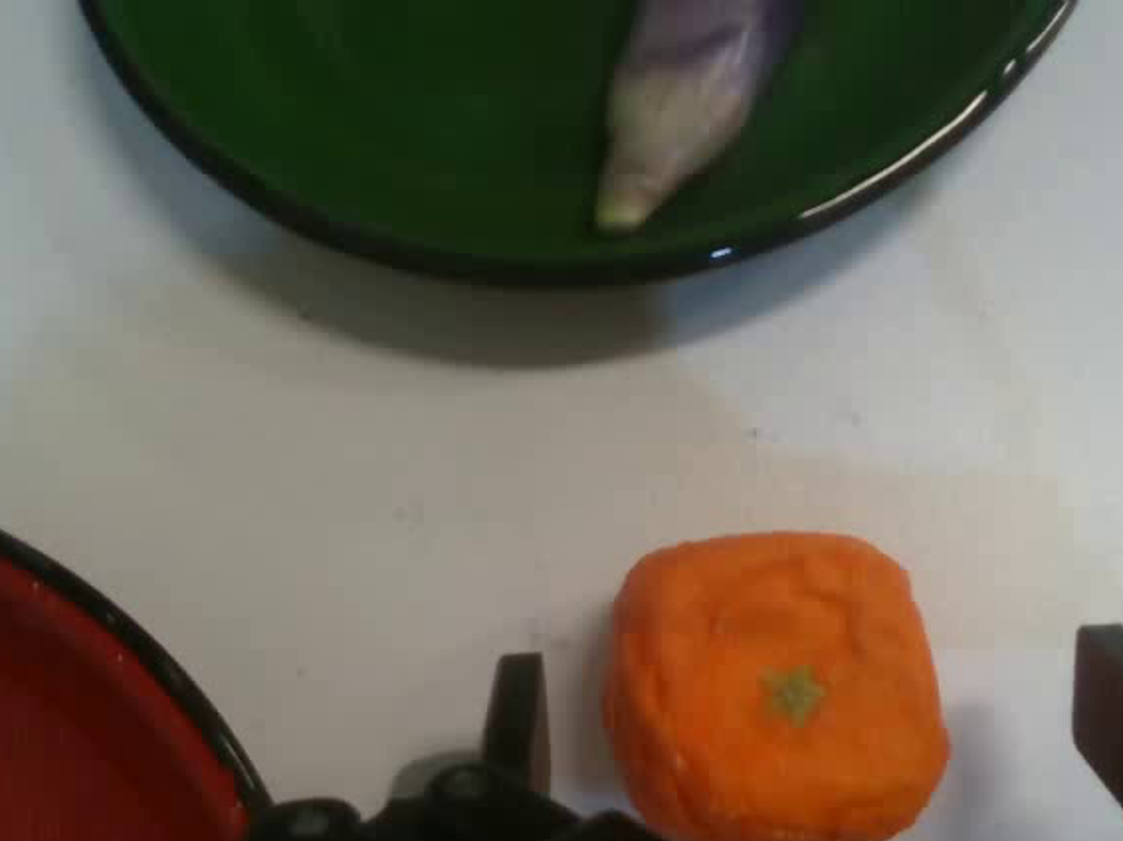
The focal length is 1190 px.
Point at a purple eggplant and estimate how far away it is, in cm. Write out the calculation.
Position in the image: (694, 70)
Edges: (613, 86), (742, 127)
Span in pixels = sqrt((742 - 613)^2 + (127 - 86)^2) = 135 px
Actual span ≈ 2.7 cm
Depth = focal length * actual span / span in pixels = 1190 * 2.7 / 135 = 23.8 cm
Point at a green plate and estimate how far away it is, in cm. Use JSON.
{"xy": [416, 133], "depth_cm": 26.2}
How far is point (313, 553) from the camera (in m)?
0.244
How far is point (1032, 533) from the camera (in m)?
0.235
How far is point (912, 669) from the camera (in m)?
0.190
